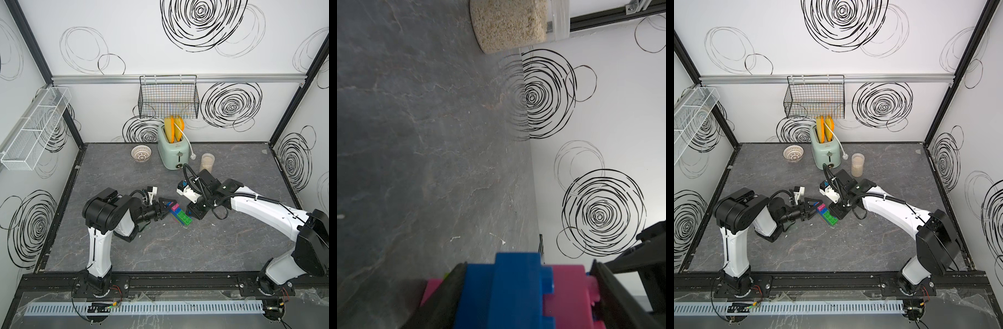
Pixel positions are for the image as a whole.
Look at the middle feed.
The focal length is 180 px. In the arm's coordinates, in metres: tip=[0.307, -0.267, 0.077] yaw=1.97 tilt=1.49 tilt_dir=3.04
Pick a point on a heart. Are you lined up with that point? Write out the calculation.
Heart: at (508, 299)
Going straight down, the gripper lands at: (405, 273)
Gap right in the image: about -0.032 m (measured parallel to the ground, though from here the point appears right of the landing spot)
Gap up in the image: about -0.011 m
Image right, in the arm's axes = (cos(yaw), sin(yaw)) = (cos(1.97), sin(1.97)) = (-0.389, 0.921)
Image up, in the arm's axes = (-sin(yaw), cos(yaw)) = (-0.921, -0.389)
Move = gap right * image right + gap up * image up = -0.032 * (-0.389, 0.921) + (-0.011) * (-0.921, -0.389) = (0.023, -0.025) m
Goal = tip + move = (0.307, -0.267) + (0.023, -0.025) = (0.330, -0.292) m
Length of the move = sqrt(0.023^2 + (-0.025)^2) = 0.034 m
Lined up (within 0.02 m)? 0.034 >= 0.02, so no
